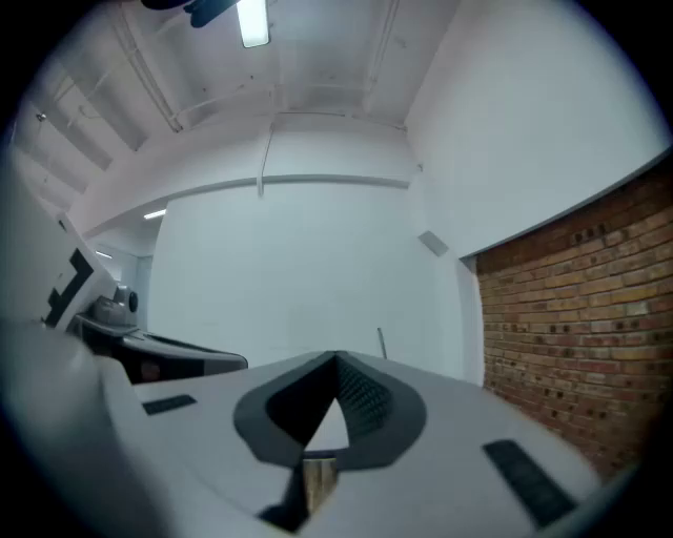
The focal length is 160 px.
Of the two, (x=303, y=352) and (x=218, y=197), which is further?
(x=218, y=197)

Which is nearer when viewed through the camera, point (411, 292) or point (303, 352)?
point (303, 352)

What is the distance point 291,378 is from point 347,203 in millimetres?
1172

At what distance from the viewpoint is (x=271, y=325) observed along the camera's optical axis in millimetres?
889

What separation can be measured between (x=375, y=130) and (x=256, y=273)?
1.673m

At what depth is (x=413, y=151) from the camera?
1.229 m

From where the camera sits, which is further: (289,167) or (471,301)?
(289,167)

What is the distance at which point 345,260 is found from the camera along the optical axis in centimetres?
101.2

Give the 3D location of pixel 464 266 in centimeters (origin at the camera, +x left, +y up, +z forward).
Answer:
(-87.2, 2.0, 92.3)

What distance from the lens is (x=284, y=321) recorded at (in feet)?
2.959

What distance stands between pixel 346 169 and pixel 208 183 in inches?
43.96

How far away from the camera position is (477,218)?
2.432 ft

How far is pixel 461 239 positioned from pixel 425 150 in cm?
85.7

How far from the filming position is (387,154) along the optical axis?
117.3cm

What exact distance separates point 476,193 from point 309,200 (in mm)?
1101

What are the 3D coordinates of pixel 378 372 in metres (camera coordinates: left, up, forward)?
(-0.020, -0.052, 0.070)

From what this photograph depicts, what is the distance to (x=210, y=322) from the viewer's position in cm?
84.3

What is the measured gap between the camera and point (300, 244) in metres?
1.007

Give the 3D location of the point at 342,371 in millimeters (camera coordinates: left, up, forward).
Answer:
(-3, -65, 91)

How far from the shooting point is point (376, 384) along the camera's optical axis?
2.39 inches

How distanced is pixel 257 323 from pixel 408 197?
1443 millimetres
